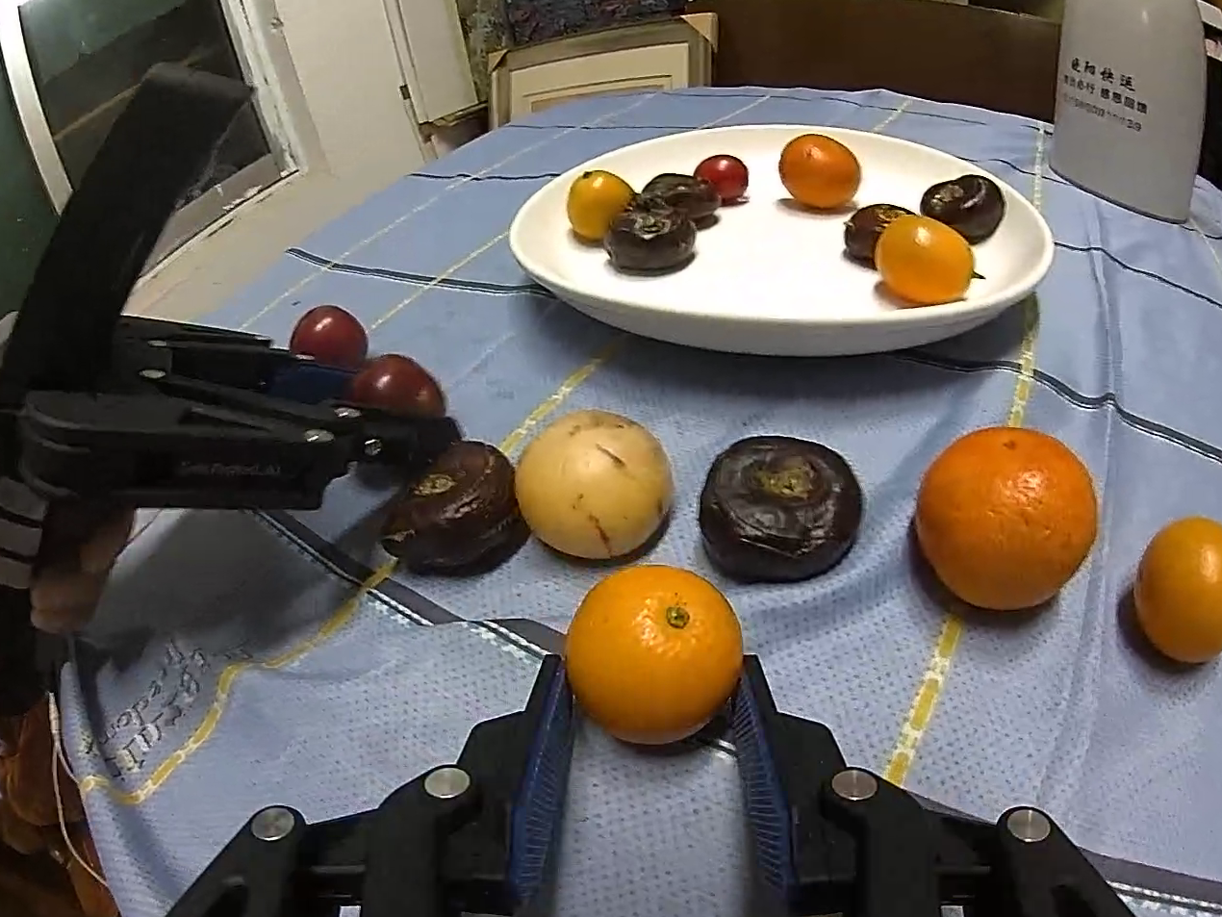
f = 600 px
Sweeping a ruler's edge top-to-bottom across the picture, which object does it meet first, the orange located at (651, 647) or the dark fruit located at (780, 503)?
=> the dark fruit
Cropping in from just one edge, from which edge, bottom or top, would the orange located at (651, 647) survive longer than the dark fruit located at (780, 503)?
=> top
